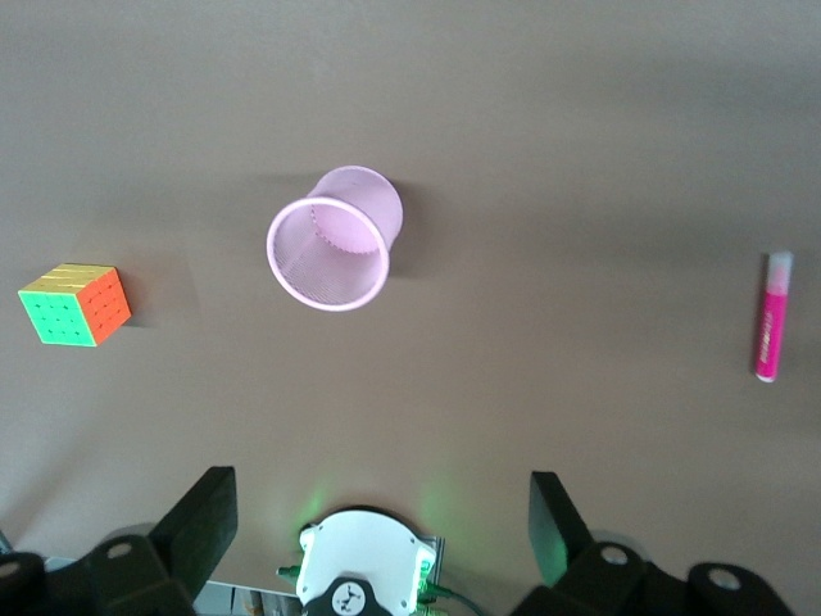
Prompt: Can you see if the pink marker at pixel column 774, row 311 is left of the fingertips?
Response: no

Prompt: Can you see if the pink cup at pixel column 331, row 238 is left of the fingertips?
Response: yes

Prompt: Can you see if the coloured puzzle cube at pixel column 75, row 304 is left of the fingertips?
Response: yes

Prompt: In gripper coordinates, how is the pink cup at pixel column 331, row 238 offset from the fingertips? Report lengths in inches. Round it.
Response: 3in to the left, 4in up, 12in forward

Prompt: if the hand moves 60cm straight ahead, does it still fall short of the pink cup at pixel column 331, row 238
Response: no

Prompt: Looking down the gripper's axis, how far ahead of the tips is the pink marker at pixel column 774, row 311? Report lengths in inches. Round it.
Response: 11in

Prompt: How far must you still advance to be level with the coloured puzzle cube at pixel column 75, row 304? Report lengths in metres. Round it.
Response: 0.30m

